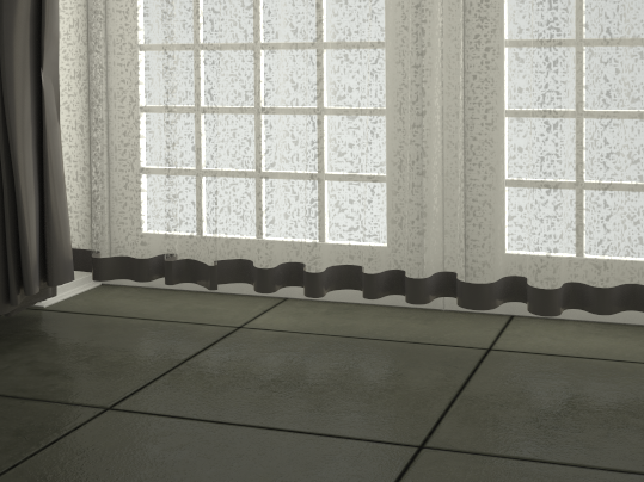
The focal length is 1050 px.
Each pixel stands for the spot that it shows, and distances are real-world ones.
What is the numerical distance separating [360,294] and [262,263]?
393mm

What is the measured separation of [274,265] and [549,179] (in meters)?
0.66

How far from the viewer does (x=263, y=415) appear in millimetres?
1937

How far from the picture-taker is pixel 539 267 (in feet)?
7.19

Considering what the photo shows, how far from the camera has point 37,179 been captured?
2380 millimetres

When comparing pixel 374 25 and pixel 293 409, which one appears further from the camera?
pixel 374 25

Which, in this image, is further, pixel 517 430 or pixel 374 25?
pixel 374 25

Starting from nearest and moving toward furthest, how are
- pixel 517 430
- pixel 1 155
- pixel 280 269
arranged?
pixel 517 430 → pixel 1 155 → pixel 280 269

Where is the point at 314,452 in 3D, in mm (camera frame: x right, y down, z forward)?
(-12, 337, 1766)

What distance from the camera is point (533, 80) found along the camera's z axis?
2.15 meters

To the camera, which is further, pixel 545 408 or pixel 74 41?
pixel 74 41

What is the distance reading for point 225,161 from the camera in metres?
2.45

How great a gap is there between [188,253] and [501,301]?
746 mm

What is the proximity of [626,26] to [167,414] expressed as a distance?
1175mm

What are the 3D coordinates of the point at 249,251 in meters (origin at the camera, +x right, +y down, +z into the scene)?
(-0.17, 0.02, 2.50)

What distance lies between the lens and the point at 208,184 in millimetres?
2443

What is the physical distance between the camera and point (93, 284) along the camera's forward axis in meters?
2.96

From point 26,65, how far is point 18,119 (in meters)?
0.13

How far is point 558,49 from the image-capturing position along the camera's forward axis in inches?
82.7

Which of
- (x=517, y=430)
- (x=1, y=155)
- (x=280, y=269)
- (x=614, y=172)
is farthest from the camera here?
(x=280, y=269)

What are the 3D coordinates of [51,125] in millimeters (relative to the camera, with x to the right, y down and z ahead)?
(-615, -261, 2390)

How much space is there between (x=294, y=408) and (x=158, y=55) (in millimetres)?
974

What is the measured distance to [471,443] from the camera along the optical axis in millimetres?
1799
